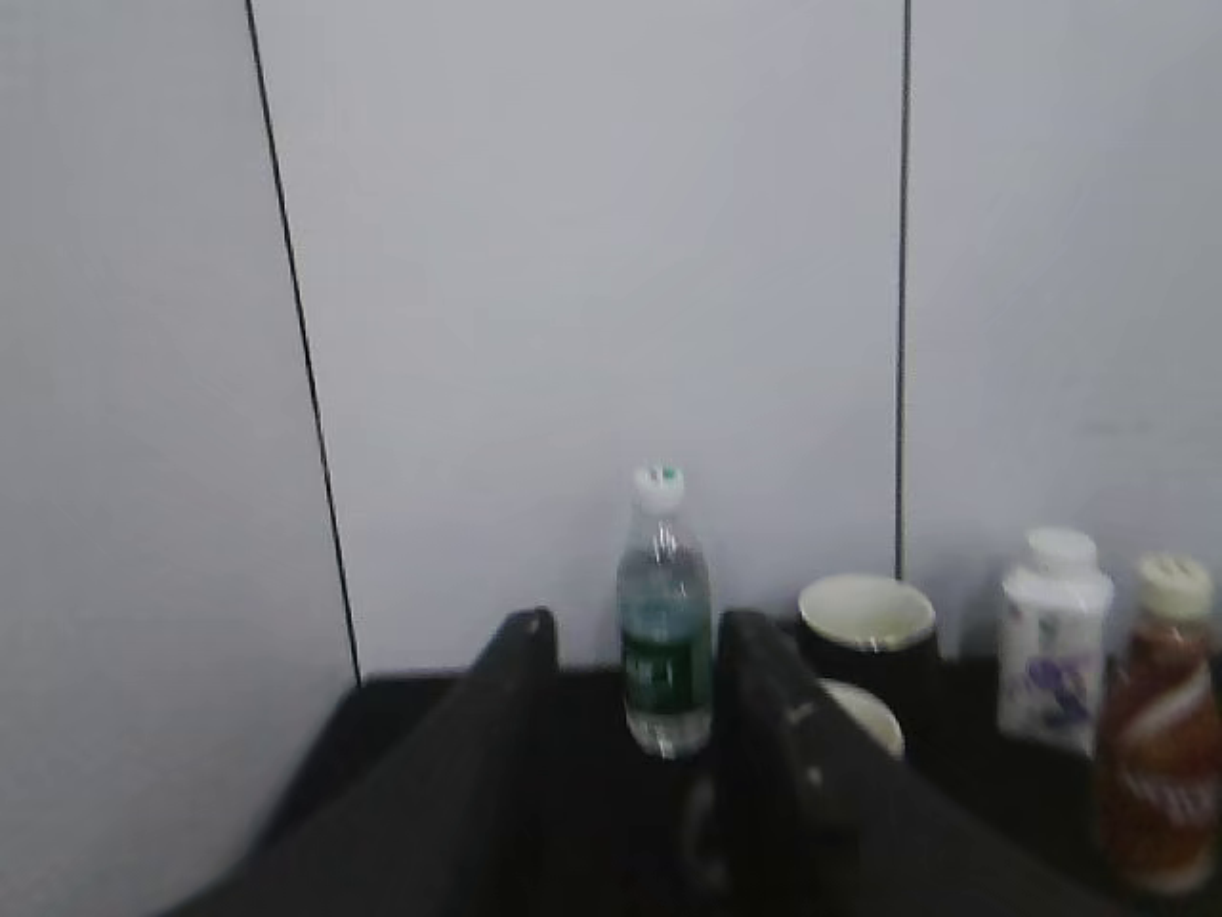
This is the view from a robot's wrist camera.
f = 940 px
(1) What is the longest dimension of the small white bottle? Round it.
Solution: 13 cm
